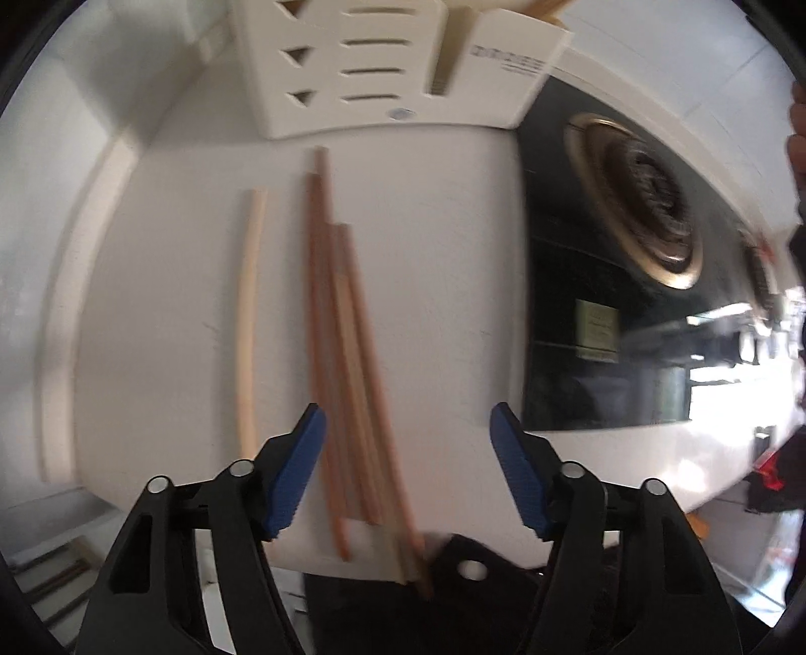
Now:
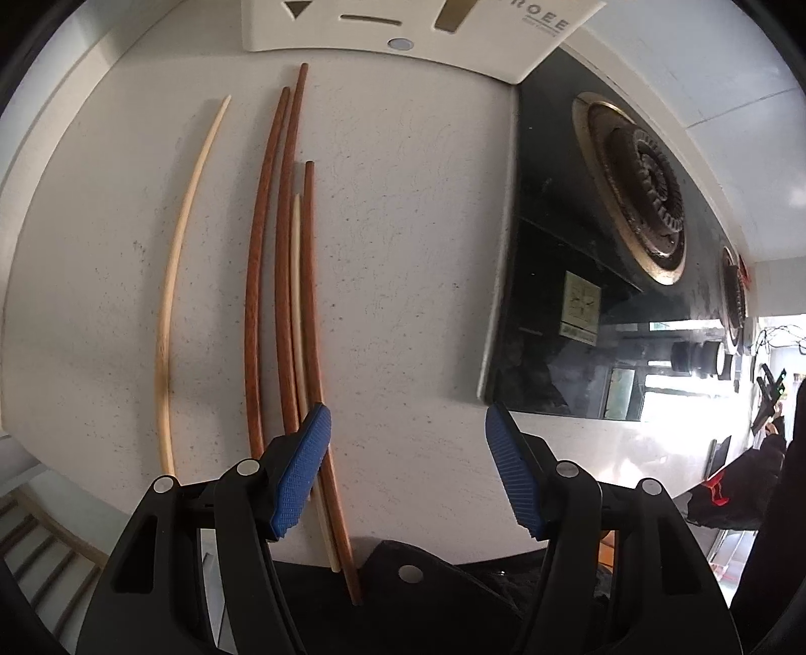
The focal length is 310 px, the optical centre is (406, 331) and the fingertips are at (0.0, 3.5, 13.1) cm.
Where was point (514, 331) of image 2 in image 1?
[542, 361]
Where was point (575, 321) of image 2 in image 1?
[595, 344]
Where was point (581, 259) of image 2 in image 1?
[594, 283]
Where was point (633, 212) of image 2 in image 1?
[638, 227]
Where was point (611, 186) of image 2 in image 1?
[612, 206]
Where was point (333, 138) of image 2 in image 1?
[360, 212]
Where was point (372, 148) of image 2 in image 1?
[395, 218]
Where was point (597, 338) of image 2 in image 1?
[619, 355]
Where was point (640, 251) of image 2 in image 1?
[650, 263]
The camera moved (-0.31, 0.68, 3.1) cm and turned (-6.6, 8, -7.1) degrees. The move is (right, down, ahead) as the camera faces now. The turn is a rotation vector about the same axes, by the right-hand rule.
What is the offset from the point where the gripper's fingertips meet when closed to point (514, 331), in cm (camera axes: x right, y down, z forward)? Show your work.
Match in image 1: (542, 361)
Lens distortion: too large to triangulate
Estimated depth ≈ 17.1 cm
Right of the camera ≈ 6.2 cm
Down from the camera ≈ 0.0 cm
From the fingertips = (right, down, depth) - fingertips = (6.2, 0.0, 17.1) - (0.0, 3.5, 13.1) = (6.2, -3.5, 4.0) cm
Between the fingers? no
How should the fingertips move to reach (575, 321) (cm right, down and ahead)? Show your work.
Match in image 1: (595, 344)
Lens distortion: too large to triangulate
Estimated depth ≈ 18.9 cm
Right of the camera ≈ 11.5 cm
Down from the camera ≈ -0.7 cm
From the fingertips = (right, down, depth) - fingertips = (11.5, -0.7, 18.9) - (0.0, 3.5, 13.1) = (11.5, -4.2, 5.8) cm
Between the fingers? no
